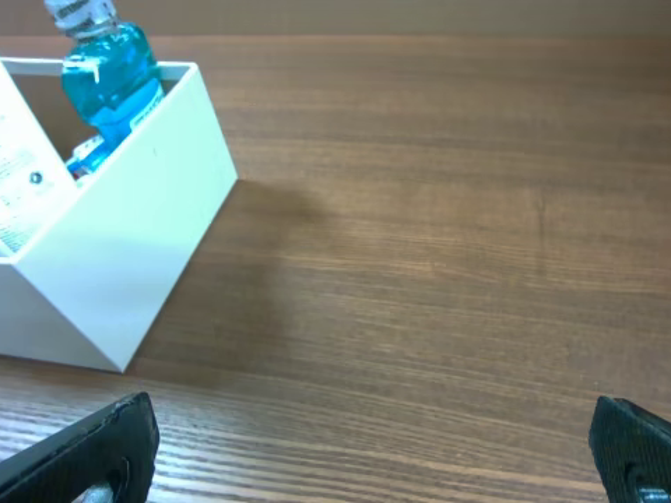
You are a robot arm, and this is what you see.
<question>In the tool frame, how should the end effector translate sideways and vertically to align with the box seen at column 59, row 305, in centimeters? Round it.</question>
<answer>16 centimeters left, 4 centimeters down.</answer>
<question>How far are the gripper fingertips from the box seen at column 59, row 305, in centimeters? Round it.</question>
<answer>20 centimeters.</answer>
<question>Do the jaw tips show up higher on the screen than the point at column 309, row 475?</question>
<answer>Yes.</answer>
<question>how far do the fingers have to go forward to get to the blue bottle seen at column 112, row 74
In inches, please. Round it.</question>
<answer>8 inches.</answer>
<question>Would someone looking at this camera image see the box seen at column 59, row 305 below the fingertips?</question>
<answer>No.</answer>
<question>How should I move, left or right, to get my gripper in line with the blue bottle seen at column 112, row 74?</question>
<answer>Left.</answer>
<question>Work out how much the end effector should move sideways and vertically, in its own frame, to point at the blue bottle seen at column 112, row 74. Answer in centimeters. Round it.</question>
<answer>16 centimeters left, 6 centimeters up.</answer>
